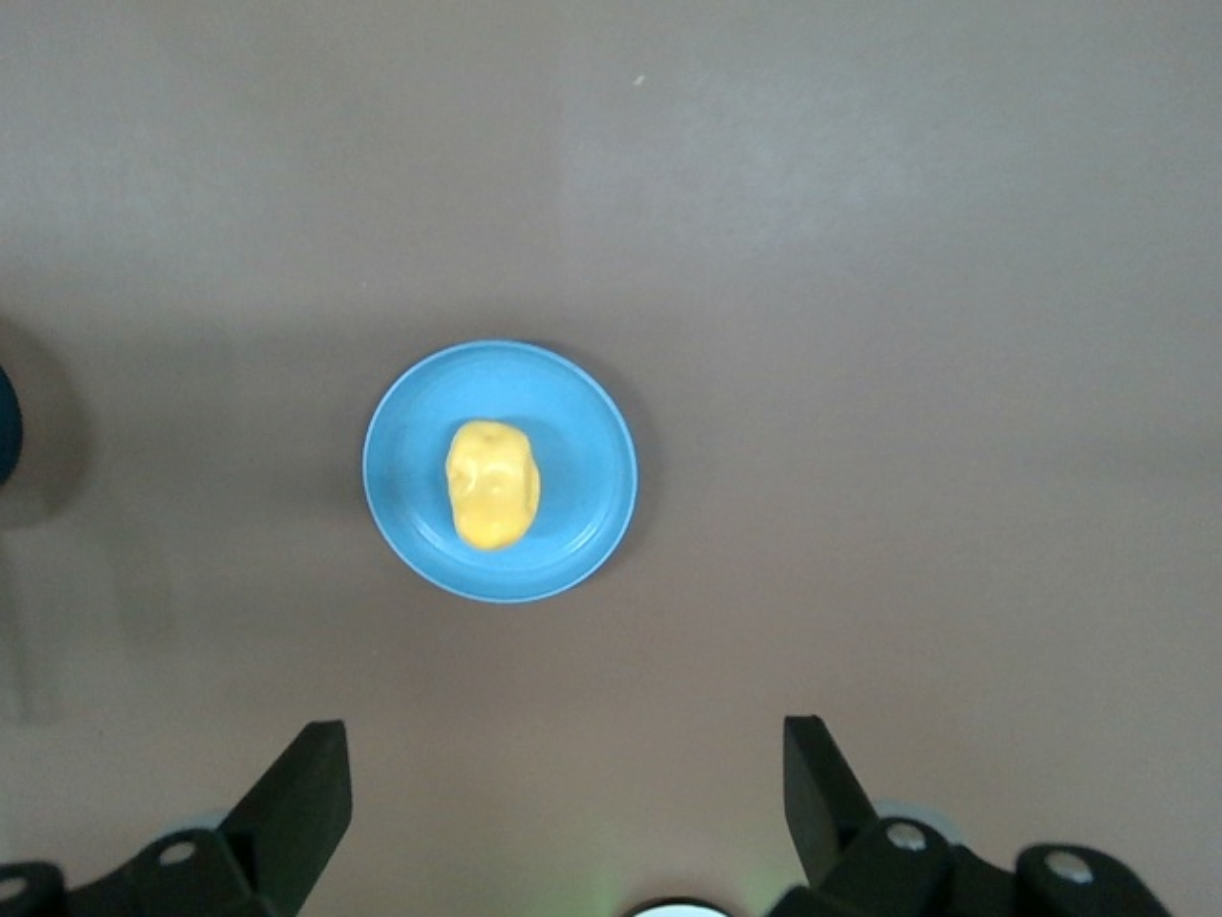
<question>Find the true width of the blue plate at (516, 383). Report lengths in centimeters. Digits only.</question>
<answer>19.9</answer>
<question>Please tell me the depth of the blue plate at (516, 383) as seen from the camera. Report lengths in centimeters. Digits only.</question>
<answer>53.1</answer>
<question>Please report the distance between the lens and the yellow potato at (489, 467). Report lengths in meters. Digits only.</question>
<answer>0.499</answer>
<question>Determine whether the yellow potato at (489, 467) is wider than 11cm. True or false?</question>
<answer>false</answer>
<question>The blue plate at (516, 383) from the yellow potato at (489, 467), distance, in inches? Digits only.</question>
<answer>2.7</answer>
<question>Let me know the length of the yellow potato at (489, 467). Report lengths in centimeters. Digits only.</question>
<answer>9.0</answer>
